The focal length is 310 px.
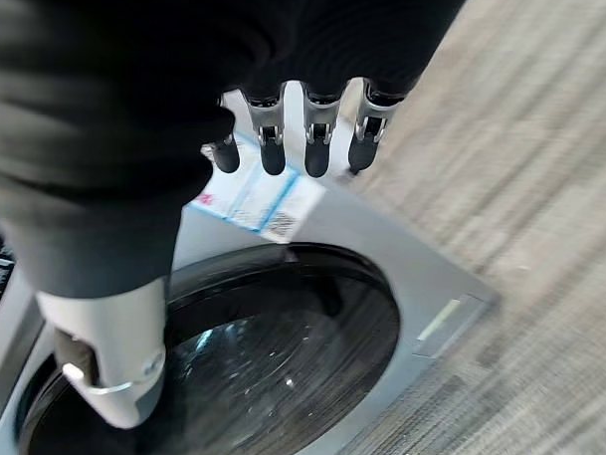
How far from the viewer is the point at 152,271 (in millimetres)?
68

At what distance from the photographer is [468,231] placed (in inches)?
26.21

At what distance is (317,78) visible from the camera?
0.076 metres

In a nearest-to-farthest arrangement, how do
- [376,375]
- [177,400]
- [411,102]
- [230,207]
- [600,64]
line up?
[230,207] < [177,400] < [376,375] < [600,64] < [411,102]

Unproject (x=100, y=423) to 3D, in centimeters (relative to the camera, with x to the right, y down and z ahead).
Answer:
(-20.0, 19.3, 29.5)

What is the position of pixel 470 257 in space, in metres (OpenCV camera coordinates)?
(0.336, 0.061, 0.644)

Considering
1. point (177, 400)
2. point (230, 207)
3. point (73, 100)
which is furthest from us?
point (177, 400)

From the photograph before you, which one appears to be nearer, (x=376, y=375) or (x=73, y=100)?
(x=73, y=100)

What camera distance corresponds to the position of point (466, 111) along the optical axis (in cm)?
77.2

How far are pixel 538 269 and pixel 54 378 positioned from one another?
2.287 feet

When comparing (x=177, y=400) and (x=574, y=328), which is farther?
(x=574, y=328)

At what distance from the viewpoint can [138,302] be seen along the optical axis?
0.230ft

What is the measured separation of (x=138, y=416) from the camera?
93 millimetres

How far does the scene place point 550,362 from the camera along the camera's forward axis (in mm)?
507

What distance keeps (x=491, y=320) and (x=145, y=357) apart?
2.067ft

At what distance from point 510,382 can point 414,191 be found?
1.443ft

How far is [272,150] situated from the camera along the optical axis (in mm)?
152

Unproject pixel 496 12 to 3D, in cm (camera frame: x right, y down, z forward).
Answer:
(47.5, -52.9, 81.0)

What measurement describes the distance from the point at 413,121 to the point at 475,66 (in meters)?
0.179

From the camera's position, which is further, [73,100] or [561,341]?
[561,341]

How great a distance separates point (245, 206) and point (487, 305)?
0.470m

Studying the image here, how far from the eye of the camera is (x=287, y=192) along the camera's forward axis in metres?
0.260
